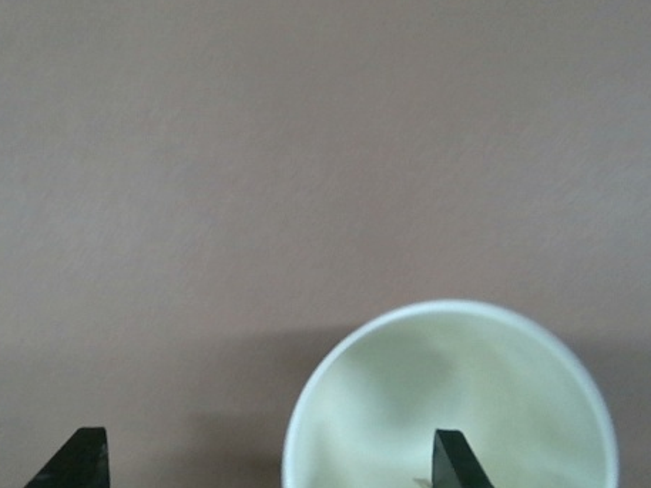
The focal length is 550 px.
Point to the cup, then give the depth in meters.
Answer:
(473, 376), 0.206 meters

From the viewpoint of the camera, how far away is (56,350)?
21.1cm

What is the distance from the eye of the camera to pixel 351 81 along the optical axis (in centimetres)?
22.2

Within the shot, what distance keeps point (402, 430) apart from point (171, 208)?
0.124 meters

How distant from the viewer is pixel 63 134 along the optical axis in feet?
0.712

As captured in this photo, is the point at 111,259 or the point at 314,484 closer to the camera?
the point at 314,484

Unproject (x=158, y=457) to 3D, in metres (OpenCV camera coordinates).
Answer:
(-0.064, 0.082, 0.209)

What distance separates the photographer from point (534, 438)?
18.9cm

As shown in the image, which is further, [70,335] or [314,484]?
[70,335]

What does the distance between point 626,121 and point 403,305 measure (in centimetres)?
11.5

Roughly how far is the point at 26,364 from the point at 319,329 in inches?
4.56

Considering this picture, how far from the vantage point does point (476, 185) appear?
0.721ft

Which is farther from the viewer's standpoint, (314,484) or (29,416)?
(29,416)

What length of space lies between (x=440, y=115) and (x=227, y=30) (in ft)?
0.303

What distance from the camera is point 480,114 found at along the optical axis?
0.222 meters

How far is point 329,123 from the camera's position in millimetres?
220

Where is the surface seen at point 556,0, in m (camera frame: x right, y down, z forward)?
(0.093, -0.098, 0.226)

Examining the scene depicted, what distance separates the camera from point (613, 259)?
0.219 meters
